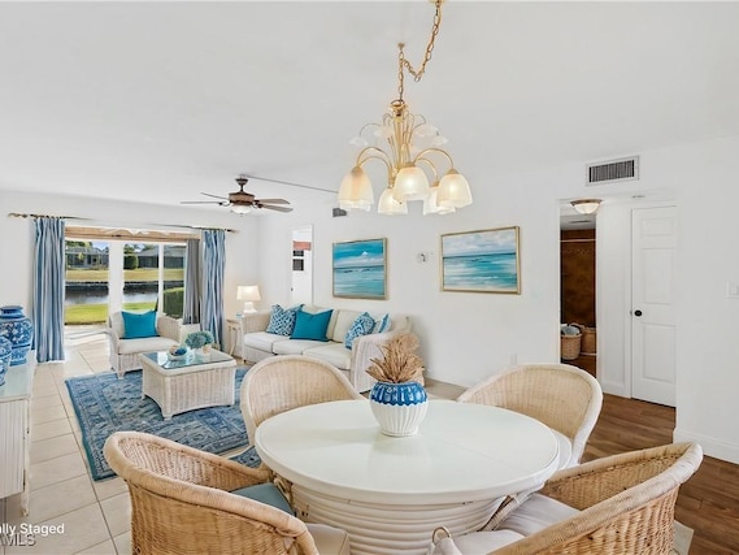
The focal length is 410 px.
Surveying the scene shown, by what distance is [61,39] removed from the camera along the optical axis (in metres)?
1.74

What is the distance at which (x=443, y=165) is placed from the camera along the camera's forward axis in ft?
12.1

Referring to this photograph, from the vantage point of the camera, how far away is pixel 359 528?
50.4 inches

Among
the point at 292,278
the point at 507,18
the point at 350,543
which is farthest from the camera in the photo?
the point at 292,278

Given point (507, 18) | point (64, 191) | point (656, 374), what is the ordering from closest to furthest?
point (507, 18), point (656, 374), point (64, 191)

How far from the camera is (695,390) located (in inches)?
125

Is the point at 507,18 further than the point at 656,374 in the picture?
No

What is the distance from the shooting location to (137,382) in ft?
15.1

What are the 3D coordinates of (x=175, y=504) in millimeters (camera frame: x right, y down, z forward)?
(-494, 579, 1027)

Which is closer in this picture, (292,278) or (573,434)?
(573,434)

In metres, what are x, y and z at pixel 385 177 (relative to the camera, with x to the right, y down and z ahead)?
(0.16, -1.06, 4.30)

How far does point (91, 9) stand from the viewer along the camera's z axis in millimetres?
1538

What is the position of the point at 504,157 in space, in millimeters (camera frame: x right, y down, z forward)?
(1178, -1046, 3583)

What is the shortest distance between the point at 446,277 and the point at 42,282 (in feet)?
17.1

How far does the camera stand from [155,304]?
6.80m

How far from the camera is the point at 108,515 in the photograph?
218cm

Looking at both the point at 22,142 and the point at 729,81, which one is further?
the point at 22,142

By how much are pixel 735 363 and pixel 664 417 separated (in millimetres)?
1033

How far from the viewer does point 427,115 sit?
259cm

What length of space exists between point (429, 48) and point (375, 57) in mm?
395

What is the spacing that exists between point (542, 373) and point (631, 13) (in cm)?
161

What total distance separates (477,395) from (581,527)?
1.25m

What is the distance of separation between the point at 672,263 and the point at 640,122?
204 centimetres
